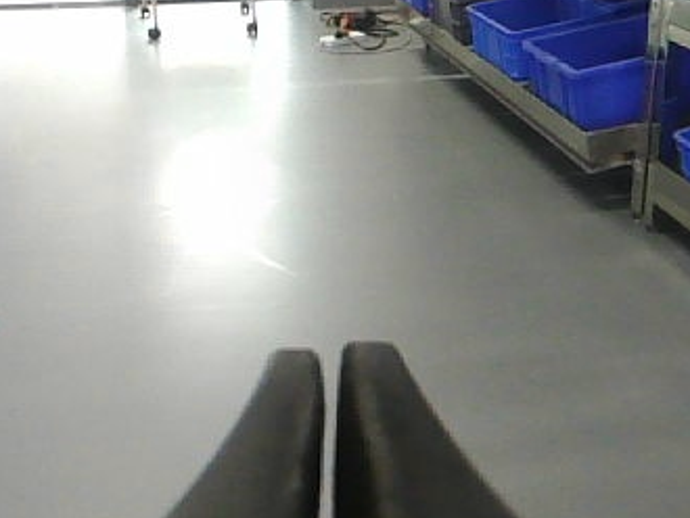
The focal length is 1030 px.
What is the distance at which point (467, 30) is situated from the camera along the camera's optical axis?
3.37 meters

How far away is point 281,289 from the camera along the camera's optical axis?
2.27 meters

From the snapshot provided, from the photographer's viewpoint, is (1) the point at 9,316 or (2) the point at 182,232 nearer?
(1) the point at 9,316

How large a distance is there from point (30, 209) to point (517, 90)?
1.38 m

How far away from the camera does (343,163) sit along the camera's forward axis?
2.98m

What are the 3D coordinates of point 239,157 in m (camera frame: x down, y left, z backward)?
(-0.303, 0.316, -3.064)

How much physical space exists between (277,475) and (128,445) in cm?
173.4

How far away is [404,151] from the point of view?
9.990ft

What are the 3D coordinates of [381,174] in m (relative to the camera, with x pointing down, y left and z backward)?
(-0.237, -0.103, -2.871)

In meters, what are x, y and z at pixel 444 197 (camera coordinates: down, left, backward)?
(-0.163, -0.262, -2.713)

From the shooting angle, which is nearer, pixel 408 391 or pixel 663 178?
pixel 408 391

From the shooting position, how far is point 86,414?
184.7 centimetres

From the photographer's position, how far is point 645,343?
2.02m

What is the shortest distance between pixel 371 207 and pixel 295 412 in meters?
2.58

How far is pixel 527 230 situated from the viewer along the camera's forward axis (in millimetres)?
2500

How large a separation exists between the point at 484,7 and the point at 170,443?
1970 mm

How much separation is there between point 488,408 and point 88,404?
708 millimetres

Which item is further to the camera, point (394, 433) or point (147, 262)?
point (147, 262)

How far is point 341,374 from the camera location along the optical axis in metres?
0.11

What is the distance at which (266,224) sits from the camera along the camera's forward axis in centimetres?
258.9

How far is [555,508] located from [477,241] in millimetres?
958

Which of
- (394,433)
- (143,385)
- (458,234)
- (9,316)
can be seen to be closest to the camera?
(394,433)

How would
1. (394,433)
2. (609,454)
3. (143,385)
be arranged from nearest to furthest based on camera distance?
(394,433), (609,454), (143,385)
